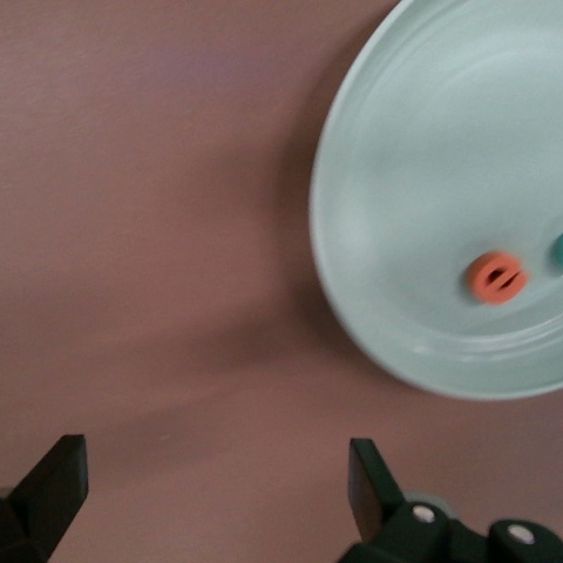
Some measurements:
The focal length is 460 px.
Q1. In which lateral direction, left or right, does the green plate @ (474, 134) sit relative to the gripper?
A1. Right

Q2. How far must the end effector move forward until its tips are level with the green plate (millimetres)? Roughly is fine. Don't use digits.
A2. Fifty millimetres

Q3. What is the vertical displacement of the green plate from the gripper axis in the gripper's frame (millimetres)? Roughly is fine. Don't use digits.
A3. One hundred twenty-one millimetres up

